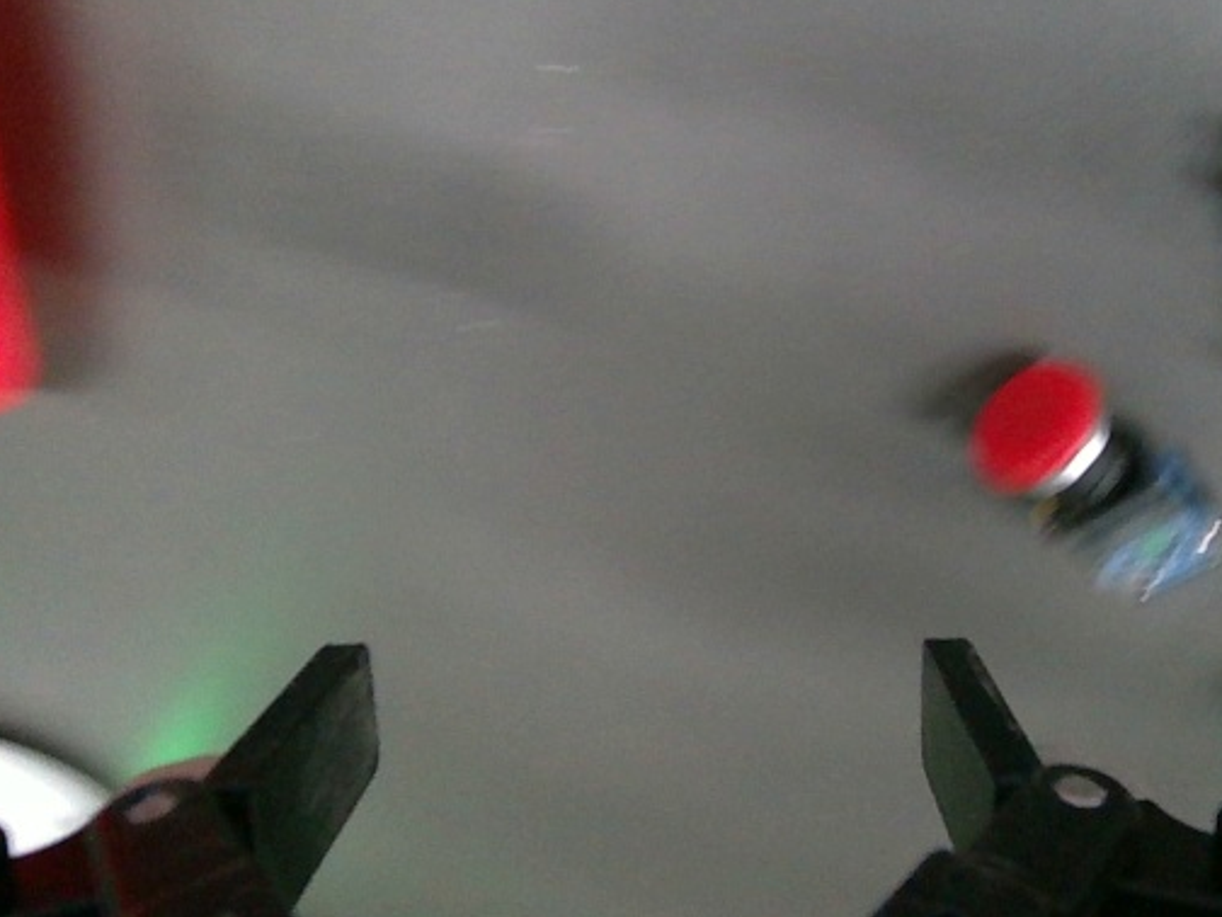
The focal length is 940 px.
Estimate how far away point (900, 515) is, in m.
0.320
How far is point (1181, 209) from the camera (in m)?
0.249
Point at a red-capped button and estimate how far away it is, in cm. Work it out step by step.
Position in the image: (1038, 416)
Opposite edges: (982, 478), (1087, 373)
Size in the image = √((1087 − 982)² + (478 − 373)²) = 148 px
Actual size ≈ 4.3 cm
Distance = focal length × actual size ÷ size in the image = 940 × 4.3 ÷ 148 = 27.3 cm
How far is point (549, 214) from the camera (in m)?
0.265
